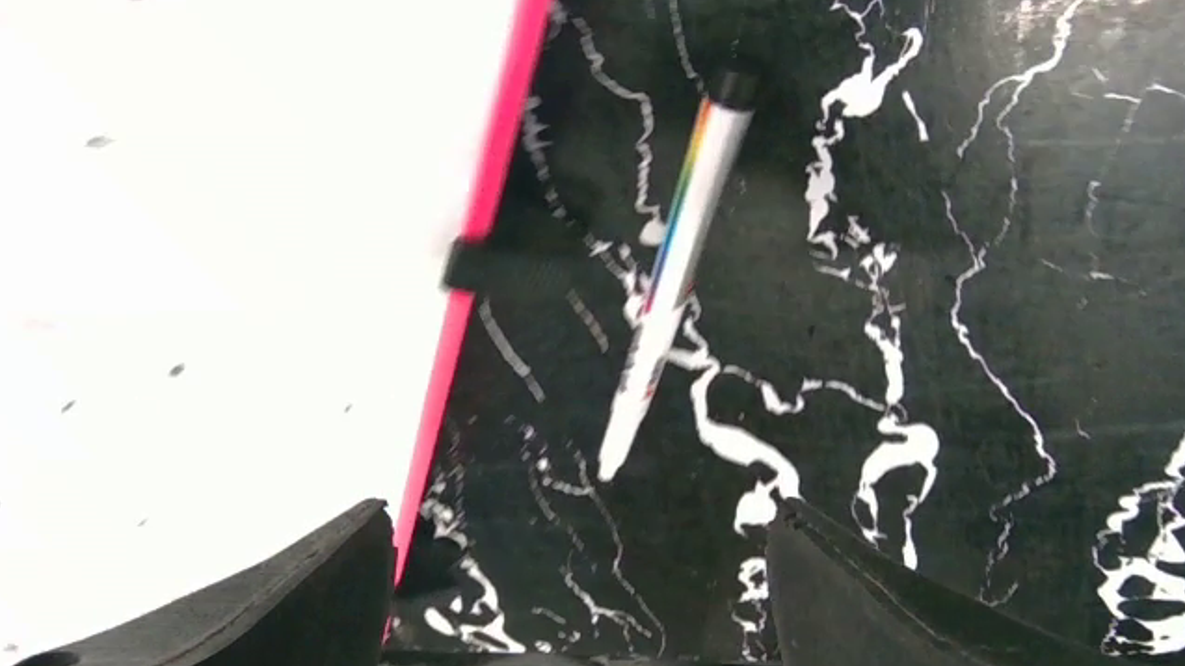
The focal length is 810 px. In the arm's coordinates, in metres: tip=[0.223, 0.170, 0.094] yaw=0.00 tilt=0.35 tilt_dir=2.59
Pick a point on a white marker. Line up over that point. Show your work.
White marker: pixel (733, 92)
Spot straight below the gripper: (644, 292)
Gap right in the picture ≈ 0.017 m
Gap up in the picture ≈ 0.051 m
Picture right, in the arm's axes = (cos(yaw), sin(yaw)) = (cos(0.00), sin(0.00)) = (1.000, 0.000)
Picture up, in the arm's axes = (-sin(yaw), cos(yaw)) = (0.000, 1.000)
Move = gap right × picture right + gap up × picture up = 0.017 × (1.000, 0.000) + 0.051 × (0.000, 1.000) = (0.017, 0.051) m
Goal = tip + move = (0.223, 0.170) + (0.017, 0.051) = (0.240, 0.221) m
Distance to move = √(0.017² + 0.051²) = 0.054 m
Lined up to begin with (within 0.02 m)? 0.054 ≥ 0.02, so no
